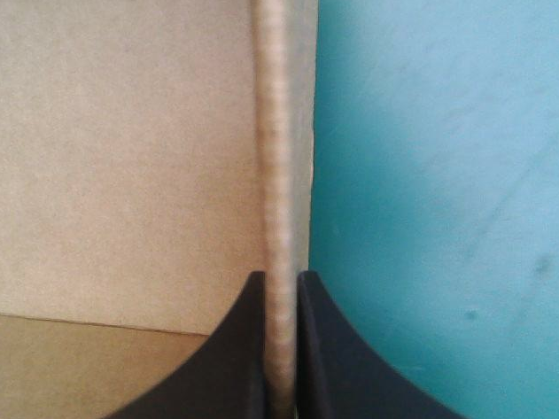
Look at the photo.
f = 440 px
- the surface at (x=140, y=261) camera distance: 21.1 cm.
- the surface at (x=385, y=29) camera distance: 18.1 cm.
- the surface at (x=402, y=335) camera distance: 21.6 cm.
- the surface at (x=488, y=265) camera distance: 19.9 cm.
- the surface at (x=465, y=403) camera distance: 21.7 cm.
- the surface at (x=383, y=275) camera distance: 21.1 cm.
